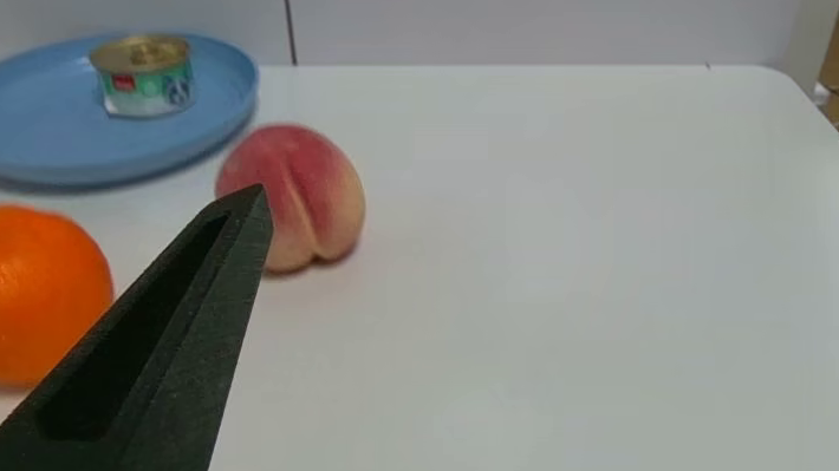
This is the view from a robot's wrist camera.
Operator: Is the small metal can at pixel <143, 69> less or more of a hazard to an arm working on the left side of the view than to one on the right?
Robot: More
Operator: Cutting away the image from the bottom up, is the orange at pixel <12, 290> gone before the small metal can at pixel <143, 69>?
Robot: Yes
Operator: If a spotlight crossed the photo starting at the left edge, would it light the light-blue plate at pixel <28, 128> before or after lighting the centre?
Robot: Before
